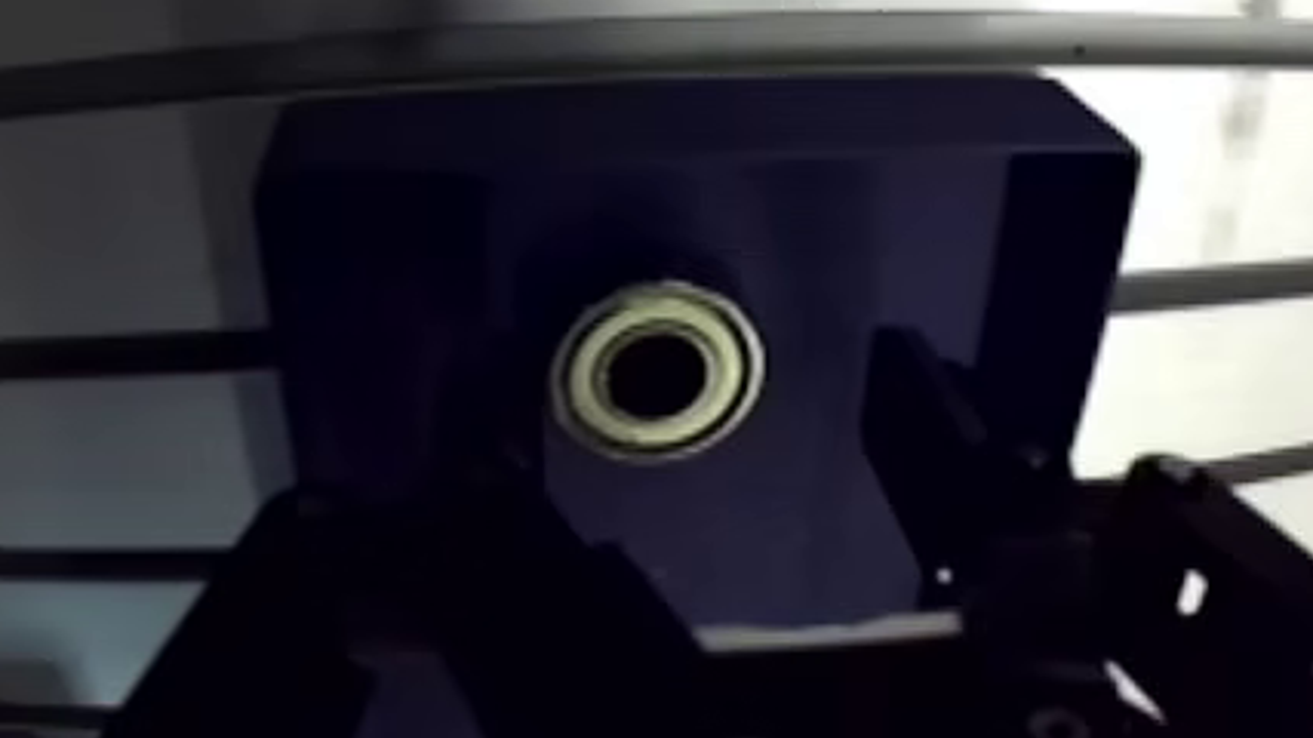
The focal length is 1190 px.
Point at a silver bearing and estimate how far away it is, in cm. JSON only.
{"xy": [662, 355], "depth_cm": 18.3}
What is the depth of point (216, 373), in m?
0.20
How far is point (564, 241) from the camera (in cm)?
18.1
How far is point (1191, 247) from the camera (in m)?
0.19
